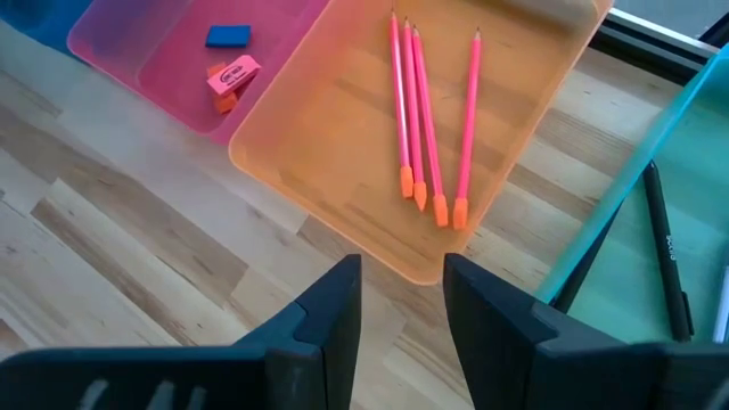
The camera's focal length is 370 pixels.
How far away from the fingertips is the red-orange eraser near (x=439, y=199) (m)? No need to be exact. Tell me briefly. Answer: roughly 0.20 metres
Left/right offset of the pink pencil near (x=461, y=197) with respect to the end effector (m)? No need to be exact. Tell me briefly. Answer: From here, 0.06 metres to the right.
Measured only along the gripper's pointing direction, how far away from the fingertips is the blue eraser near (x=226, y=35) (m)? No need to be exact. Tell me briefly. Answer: 0.31 metres or so.
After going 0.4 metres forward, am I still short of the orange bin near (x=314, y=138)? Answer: nope
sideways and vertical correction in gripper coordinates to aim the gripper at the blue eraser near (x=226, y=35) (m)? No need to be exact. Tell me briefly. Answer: Shift 0.16 metres to the left and 0.09 metres up.
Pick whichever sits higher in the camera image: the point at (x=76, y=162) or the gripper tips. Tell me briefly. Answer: The point at (x=76, y=162) is higher in the camera image.
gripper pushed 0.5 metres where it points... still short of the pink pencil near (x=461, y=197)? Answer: nope
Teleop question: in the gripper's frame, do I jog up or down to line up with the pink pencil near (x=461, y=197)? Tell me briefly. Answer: Go down.
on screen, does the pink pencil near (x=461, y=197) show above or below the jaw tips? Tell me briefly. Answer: In the camera image, the pink pencil near (x=461, y=197) is above the jaw tips.
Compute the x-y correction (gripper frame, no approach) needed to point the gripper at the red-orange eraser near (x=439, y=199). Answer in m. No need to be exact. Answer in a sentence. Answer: Move the gripper 0.04 metres to the right and 0.05 metres down.
